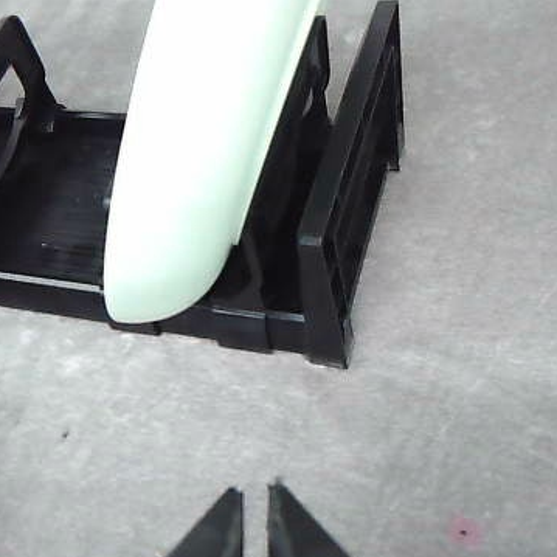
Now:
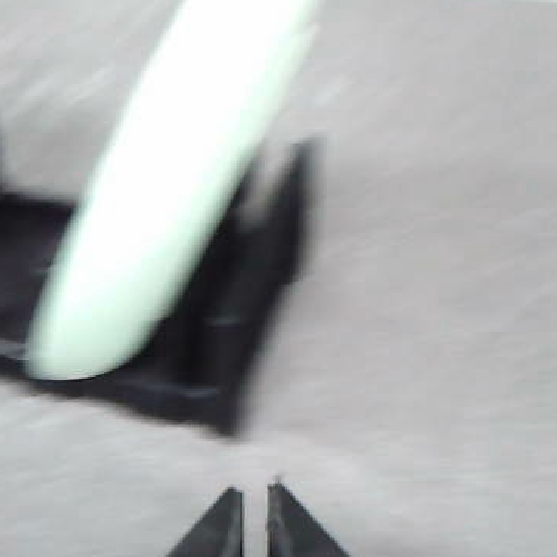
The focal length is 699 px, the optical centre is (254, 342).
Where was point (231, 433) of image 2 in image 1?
[342, 354]
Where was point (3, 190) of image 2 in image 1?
[67, 108]
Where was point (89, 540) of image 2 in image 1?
[196, 485]
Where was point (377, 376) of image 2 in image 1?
[504, 273]
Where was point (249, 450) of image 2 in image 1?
[359, 374]
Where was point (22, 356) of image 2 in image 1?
[104, 293]
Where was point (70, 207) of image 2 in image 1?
hidden
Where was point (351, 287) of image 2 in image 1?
[463, 169]
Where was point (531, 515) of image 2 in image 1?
out of view
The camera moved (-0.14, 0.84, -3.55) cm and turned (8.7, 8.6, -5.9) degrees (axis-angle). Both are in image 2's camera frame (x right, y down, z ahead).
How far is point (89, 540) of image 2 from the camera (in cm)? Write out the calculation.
Match in image 1: (196, 485)
Lens distortion: small
With the camera's turn undone = (196, 485) rotated by (-8.7, -8.6, 5.9) degrees = (62, 593)
Disparity in y = 593 − 540 = 53 px
Pixels from centre = 593 − 342 = 251 px
Depth = (focal length × move down − pixels from centre × move ahead) / disparity = (699 × 0.84 − 251 × (-3.55)) / 53 = (587.16 − (-891.05)) / 53 = 1478.21 / 53 = 27.9 cm
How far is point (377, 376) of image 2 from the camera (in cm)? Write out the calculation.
Match in image 1: (504, 273)
Lens distortion: small
With the camera's turn undone = (504, 273) rotated by (-8.7, -8.6, 5.9) degrees = (391, 400)
Disparity in y = 400 − 376 = 24 px
Pixels from centre = 400 − 342 = 58 px
Depth = (focal length × move down − pixels from centre × move ahead) / disparity = (699 × 0.84 − 58 × (-3.55)) / 24 = (587.16 − (-205.9)) / 24 = 793.06 / 24 = 33.0 cm
